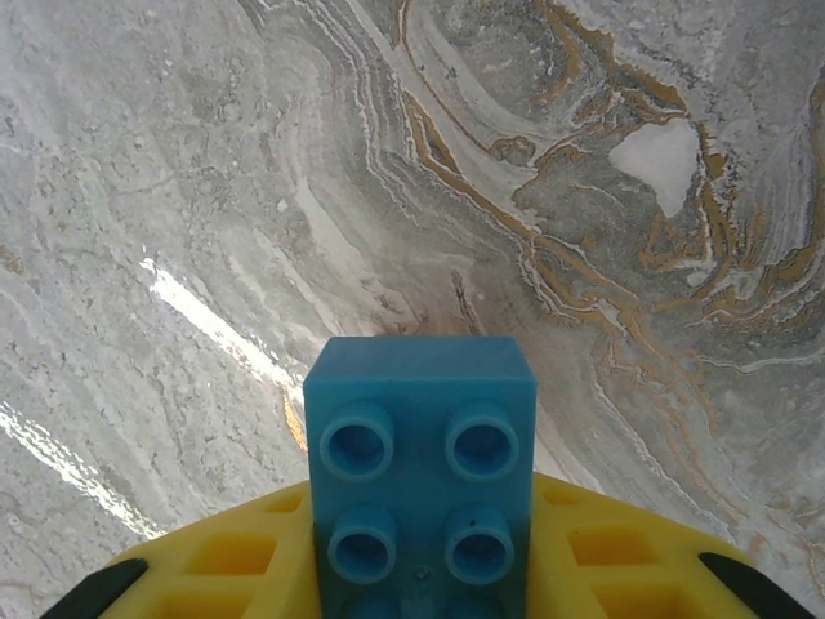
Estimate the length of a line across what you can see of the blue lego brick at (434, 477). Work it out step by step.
Real size ≈ 3.2 cm
Endpoints: (311, 477), (530, 477)
Apparent size = 530 − 311 = 219 px
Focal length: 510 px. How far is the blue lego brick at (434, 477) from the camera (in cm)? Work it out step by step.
Distance from the camera = focal length × real size ÷ apparent size = 510 × 3.2 ÷ 219 = 7.5 cm
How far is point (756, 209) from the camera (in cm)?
11.6
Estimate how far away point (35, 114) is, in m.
0.120
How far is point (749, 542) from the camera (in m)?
0.137
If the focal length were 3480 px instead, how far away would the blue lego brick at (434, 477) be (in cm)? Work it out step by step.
Distance from the camera = focal length × real size ÷ apparent size = 3480 × 3.2 ÷ 219 = 50.8 cm
